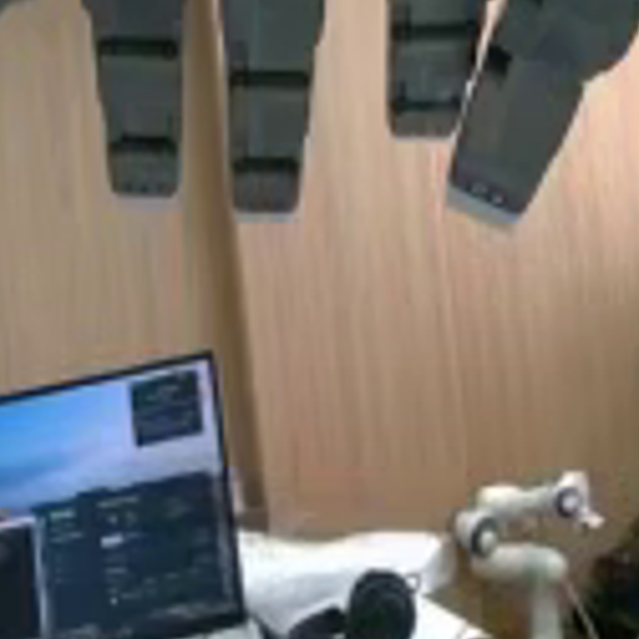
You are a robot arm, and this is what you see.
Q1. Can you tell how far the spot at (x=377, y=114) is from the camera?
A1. about 2.88 m

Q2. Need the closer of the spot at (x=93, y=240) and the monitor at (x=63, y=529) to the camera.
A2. the monitor at (x=63, y=529)

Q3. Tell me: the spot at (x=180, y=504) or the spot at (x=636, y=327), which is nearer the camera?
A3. the spot at (x=180, y=504)

